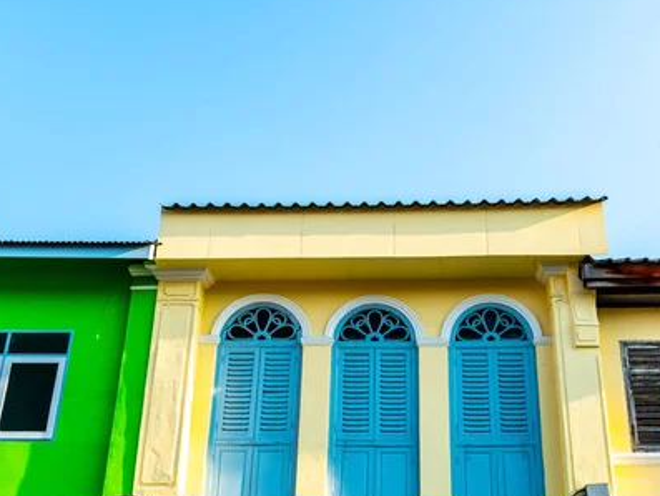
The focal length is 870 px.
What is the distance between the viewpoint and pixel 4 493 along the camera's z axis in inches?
354

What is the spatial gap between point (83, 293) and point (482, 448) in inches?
187

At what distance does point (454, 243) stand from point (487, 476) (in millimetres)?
2438

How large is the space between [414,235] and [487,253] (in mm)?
813

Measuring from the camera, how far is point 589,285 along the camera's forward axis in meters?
9.15

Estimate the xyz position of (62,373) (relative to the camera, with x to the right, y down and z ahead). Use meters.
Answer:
(-2.89, 1.36, 9.61)

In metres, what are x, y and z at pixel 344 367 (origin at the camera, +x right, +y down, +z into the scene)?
(0.16, 1.29, 9.45)

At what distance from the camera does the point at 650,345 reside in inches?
366

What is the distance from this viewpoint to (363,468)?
29.3ft

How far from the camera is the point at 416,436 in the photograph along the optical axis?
9.04 metres

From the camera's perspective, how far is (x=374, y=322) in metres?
9.72

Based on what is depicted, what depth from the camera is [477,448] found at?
8.93 meters

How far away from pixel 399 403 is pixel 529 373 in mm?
1425

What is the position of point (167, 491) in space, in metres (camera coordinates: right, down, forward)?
(-1.61, 2.42, 8.74)

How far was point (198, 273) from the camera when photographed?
9744mm

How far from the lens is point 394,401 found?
30.3 feet

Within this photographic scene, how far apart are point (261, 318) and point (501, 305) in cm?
268

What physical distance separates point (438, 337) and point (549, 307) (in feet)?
4.12
